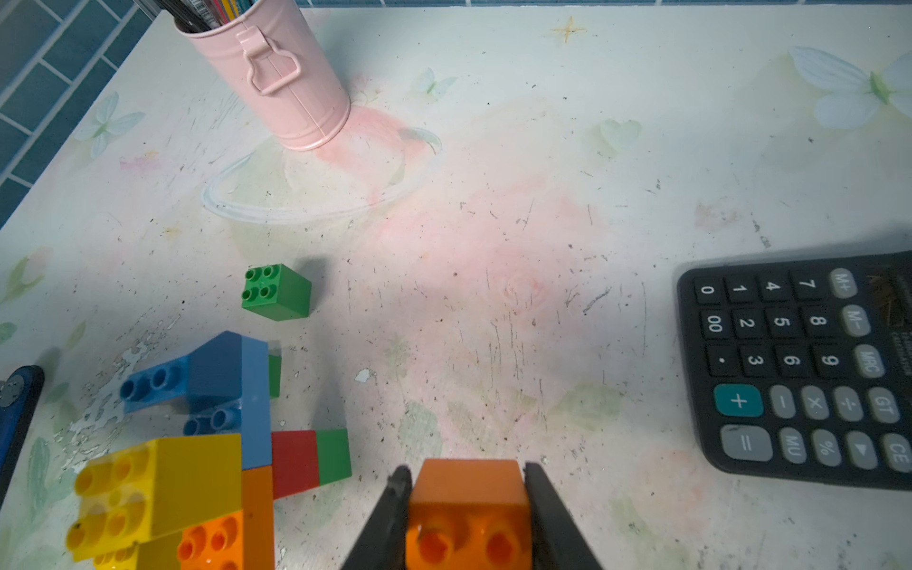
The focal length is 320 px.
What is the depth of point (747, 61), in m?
0.288
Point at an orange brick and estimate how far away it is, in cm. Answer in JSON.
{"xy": [469, 513], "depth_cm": 7.3}
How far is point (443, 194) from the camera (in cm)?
30.4
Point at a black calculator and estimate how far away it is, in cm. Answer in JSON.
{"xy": [799, 365], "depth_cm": 19.0}
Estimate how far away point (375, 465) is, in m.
0.234
